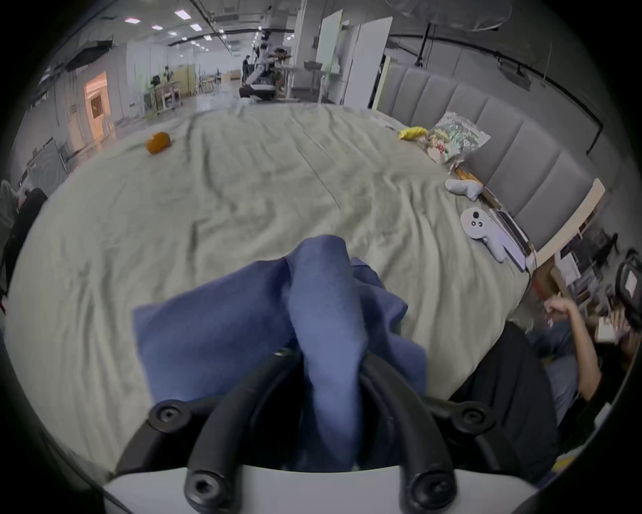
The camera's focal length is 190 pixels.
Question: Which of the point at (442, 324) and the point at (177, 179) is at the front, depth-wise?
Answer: The point at (442, 324) is closer.

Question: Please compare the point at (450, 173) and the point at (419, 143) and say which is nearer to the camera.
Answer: The point at (450, 173) is closer.

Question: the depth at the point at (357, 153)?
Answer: About 39.6 centimetres from the camera.

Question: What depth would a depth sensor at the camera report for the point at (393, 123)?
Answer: The point at (393, 123) sits about 67.8 centimetres away.

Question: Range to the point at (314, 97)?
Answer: I'd estimate 323.1 centimetres.

